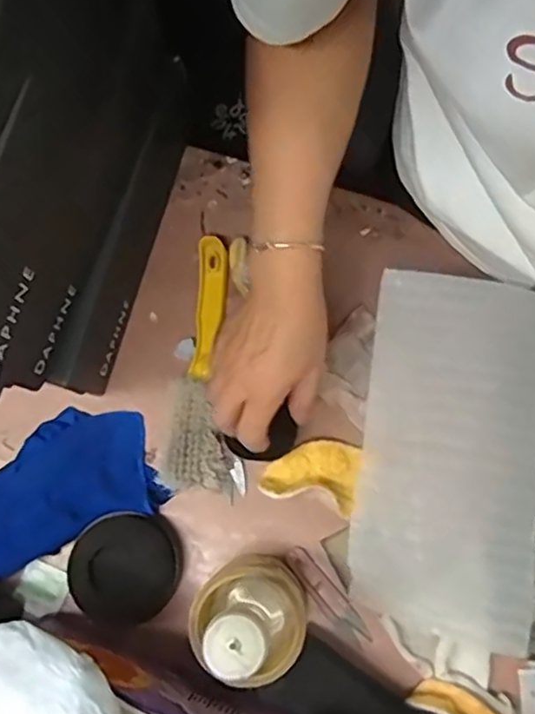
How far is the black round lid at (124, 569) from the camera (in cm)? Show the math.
Opposite edges: (66, 569), (183, 569)
Real size ≈ 10.0 cm
Size in the image = 183 − 66 = 117 px
Focal length ≈ 650 px
Distance = focal length × real size / size in the image = 650 × 10.0 / 117 = 55.6 cm
